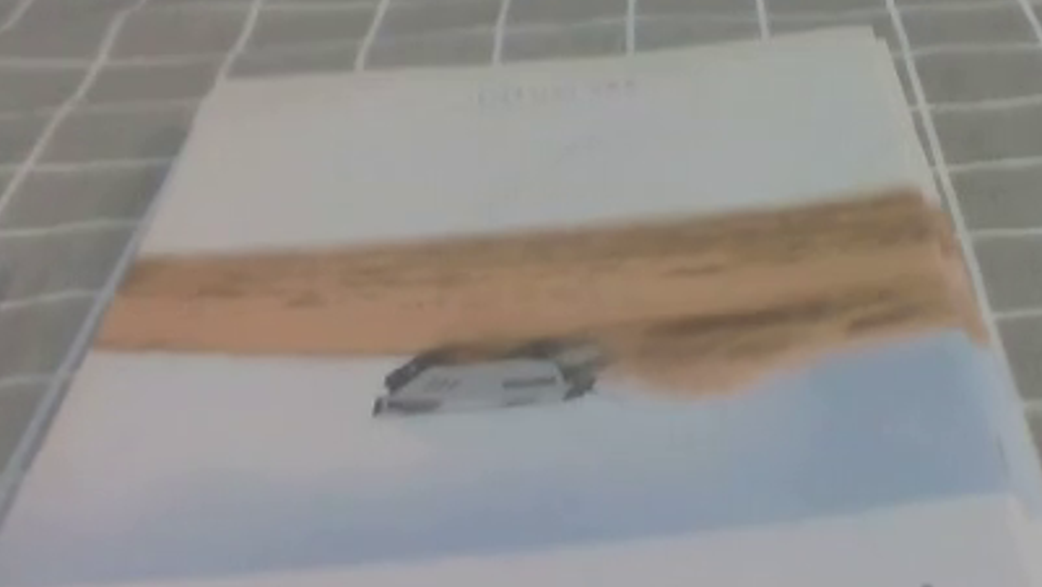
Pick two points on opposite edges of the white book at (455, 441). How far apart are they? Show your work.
Actual span ~ 21.7 cm
Endpoints: (27, 478), (1009, 395)
Span in the image = sqrt((1009 - 27)**2 + (478 - 395)**2) = 986 px
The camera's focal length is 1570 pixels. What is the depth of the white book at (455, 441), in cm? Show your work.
Depth = focal length * actual span / span in the image = 1570 * 21.7 / 986 = 34.6 cm
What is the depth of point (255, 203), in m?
0.445
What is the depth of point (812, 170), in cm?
44.2
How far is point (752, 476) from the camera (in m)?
0.335
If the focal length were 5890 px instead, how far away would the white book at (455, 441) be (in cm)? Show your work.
Depth = focal length * actual span / span in the image = 5890 * 21.7 / 986 = 129.6 cm
